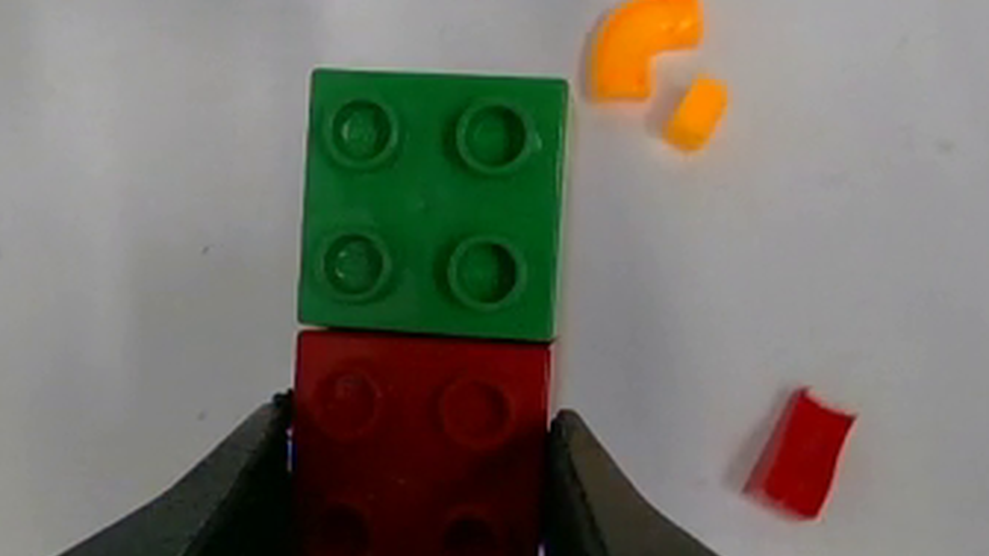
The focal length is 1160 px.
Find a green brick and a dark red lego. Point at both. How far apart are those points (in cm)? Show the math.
Green brick: at (431, 172), depth ≈ 13.7 cm
Dark red lego: at (419, 430), depth ≈ 13.9 cm
Difference across the image ≈ 3.1 cm
Depth difference = 13.9 - 13.7 = 0.2 cm
Total distance = sqrt(difference across the image^2 + depth difference^2) = sqrt(3.1^2 + 0.2^2) = 3.1 cm
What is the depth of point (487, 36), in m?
0.33
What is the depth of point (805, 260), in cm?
32.0
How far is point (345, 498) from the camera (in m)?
0.14
